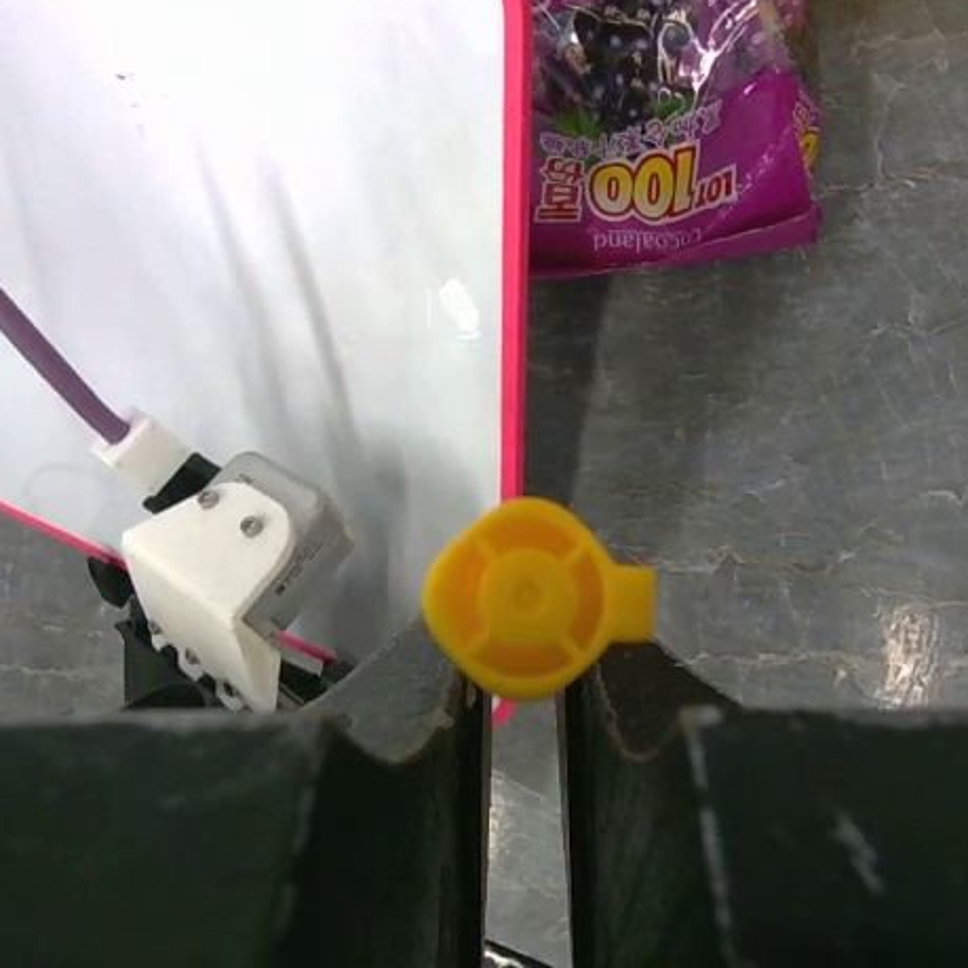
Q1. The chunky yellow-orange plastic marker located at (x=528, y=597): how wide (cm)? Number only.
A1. 1.9

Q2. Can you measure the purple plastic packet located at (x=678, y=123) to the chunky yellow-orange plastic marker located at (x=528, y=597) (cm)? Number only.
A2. 26.6

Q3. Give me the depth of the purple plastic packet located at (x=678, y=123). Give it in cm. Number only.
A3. 30.5

